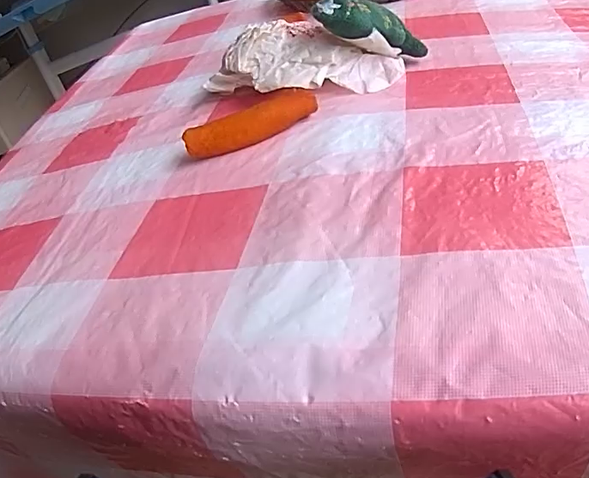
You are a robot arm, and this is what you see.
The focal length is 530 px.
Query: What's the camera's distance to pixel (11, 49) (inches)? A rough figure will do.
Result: about 59 in
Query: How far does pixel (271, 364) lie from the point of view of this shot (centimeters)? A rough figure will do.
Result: about 14 cm
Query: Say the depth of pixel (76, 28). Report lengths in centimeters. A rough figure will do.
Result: about 152 cm
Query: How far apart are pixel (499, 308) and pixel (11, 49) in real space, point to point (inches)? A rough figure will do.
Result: about 72 in
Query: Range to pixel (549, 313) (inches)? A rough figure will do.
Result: about 5 in
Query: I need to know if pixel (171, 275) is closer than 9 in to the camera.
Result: yes
